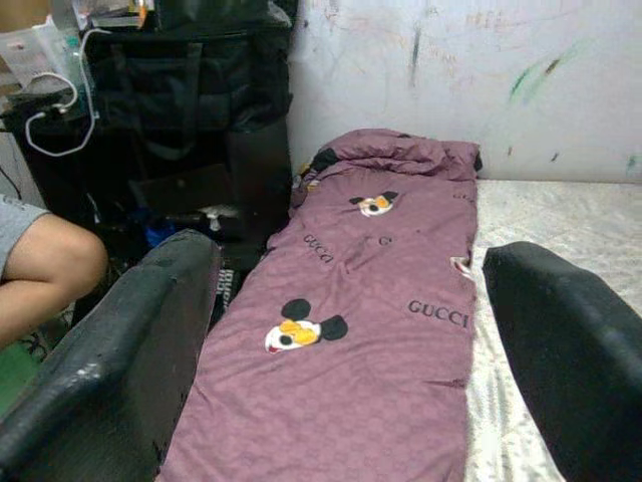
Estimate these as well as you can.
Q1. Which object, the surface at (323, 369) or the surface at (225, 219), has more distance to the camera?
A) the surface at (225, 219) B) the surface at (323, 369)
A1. A

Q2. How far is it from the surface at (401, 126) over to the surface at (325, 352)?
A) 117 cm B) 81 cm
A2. B

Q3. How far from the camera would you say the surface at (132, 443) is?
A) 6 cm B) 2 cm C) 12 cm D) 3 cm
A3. A

